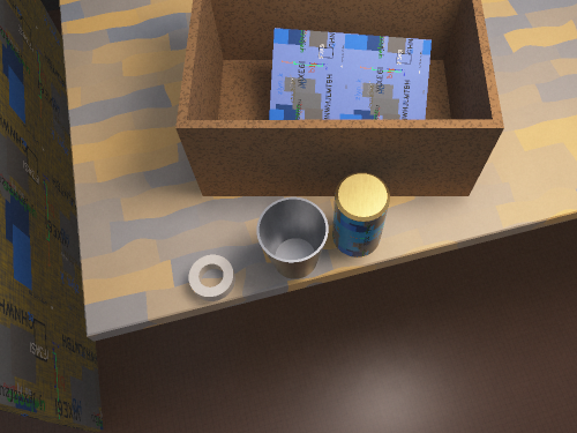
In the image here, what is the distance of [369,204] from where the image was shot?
0.651 metres

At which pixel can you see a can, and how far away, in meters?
[359, 214], 0.646 meters

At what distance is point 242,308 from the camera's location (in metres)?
1.375

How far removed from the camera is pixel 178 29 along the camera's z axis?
94.5cm

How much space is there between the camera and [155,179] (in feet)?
2.693

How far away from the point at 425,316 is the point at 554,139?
0.638 metres

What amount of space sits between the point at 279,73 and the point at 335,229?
0.799ft

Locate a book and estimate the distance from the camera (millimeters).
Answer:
[347,76], 793 millimeters

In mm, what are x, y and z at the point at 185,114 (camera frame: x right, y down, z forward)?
(-120, -119, 659)

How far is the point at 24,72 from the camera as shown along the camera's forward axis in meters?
1.312

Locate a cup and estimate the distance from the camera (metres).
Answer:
(292, 236), 0.761 metres

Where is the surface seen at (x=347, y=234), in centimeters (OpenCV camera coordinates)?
(7.4, 2.3, 69.2)

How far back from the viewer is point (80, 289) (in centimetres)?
133.9

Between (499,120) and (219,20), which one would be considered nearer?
(499,120)

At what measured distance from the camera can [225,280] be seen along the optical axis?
0.729 m

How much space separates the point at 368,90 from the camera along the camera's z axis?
2.606 ft

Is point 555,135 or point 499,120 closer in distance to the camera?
point 499,120

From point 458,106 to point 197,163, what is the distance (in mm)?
380

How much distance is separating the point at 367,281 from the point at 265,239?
0.730 m
